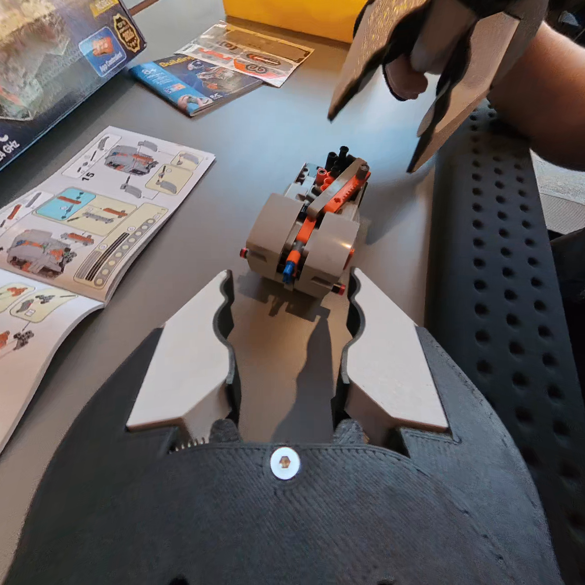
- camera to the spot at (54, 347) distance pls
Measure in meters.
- The spot at (54, 347) sits about 0.152 meters away.
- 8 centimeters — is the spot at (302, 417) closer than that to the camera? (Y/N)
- N
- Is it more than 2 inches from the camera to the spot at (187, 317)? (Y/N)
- Y
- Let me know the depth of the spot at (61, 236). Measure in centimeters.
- Depth: 19.5 centimeters.
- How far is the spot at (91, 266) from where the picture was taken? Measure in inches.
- 7.3 inches from the camera.
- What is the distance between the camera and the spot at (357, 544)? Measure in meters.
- The spot at (357, 544) sits about 0.040 meters away.
